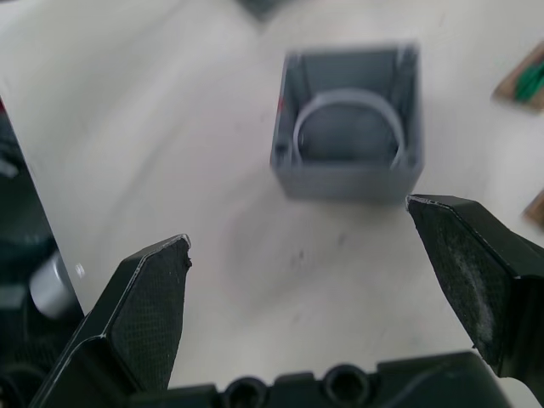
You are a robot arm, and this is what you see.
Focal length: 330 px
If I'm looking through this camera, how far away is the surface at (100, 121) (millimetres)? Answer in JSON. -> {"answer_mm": 248}
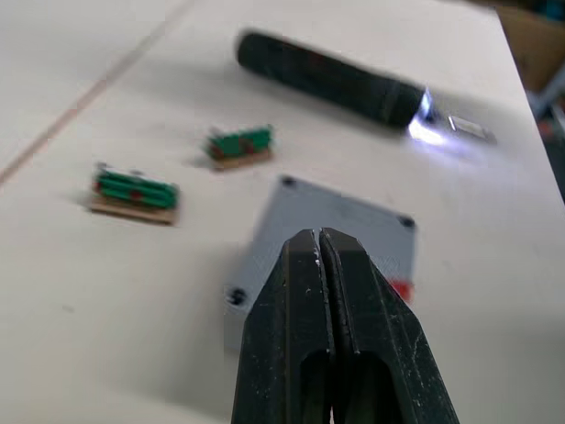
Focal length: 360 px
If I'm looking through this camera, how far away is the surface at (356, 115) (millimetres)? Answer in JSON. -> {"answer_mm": 323}
